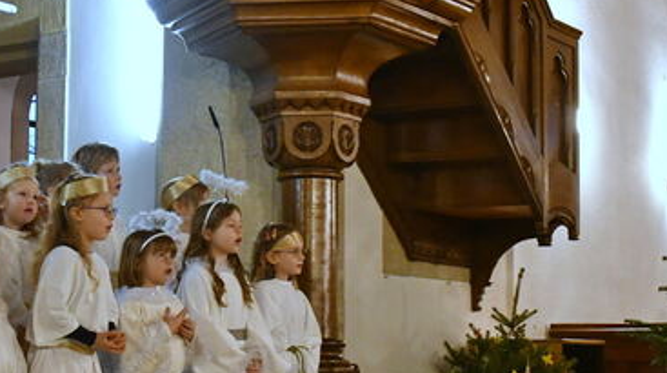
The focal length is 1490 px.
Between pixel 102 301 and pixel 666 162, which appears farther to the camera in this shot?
pixel 666 162

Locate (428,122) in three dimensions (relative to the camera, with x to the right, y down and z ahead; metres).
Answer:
(0.59, -0.39, 9.26)

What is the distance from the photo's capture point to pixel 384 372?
9.37 meters

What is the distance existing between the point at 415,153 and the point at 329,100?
1240mm

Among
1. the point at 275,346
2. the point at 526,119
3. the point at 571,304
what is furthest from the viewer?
the point at 571,304

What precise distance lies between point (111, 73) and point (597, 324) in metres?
4.28

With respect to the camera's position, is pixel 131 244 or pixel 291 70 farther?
pixel 291 70

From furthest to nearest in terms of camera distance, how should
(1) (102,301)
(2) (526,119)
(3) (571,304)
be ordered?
1. (3) (571,304)
2. (2) (526,119)
3. (1) (102,301)

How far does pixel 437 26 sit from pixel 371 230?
1664 millimetres

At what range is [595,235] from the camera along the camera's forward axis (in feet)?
41.5

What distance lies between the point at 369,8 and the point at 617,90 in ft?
19.2

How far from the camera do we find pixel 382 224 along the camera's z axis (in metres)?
9.52

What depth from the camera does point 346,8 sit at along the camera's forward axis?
309 inches

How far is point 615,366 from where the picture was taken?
10.8 metres

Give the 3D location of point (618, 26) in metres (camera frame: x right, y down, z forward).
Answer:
(2.55, -1.43, 13.37)

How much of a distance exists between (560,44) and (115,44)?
289 cm

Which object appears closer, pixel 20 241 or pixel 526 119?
pixel 20 241

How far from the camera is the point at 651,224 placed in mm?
13821

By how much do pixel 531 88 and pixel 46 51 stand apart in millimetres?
3345

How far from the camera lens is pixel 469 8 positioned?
8.33m

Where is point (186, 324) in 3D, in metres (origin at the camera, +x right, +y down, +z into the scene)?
(-0.65, 0.61, 6.57)

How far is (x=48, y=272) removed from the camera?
19.8 ft

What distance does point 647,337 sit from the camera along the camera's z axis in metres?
7.80
